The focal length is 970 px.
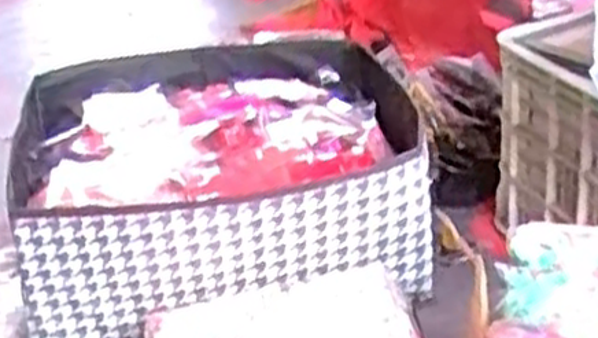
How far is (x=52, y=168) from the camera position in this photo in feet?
3.320

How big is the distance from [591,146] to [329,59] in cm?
34.1

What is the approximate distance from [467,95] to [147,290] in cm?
103.1

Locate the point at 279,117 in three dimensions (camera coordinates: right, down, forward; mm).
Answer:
(-21, -54, 1014)

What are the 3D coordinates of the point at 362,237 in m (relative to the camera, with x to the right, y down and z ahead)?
(0.061, 0.065, 0.930)

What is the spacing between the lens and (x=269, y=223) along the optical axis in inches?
35.12

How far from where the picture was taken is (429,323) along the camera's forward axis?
1.251 meters

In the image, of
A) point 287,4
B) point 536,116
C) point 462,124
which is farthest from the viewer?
point 287,4

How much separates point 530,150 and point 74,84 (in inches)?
24.45

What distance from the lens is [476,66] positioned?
1.771 m

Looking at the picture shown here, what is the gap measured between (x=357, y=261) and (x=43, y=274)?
29.8cm

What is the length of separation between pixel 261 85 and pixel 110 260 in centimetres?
33.9

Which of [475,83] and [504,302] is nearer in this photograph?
[504,302]

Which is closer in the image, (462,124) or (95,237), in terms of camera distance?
(95,237)

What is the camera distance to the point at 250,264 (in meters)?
0.920

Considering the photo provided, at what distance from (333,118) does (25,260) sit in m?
0.351

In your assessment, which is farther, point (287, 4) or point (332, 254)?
point (287, 4)

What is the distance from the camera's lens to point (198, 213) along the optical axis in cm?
86.7

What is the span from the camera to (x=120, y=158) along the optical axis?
3.299ft

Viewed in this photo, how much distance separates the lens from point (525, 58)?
1.328 m

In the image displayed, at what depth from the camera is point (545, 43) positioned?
136.0 centimetres

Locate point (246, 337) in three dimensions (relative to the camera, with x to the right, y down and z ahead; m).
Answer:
(-0.047, 0.148, 0.857)

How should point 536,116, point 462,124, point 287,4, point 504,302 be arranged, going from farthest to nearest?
1. point 287,4
2. point 462,124
3. point 536,116
4. point 504,302
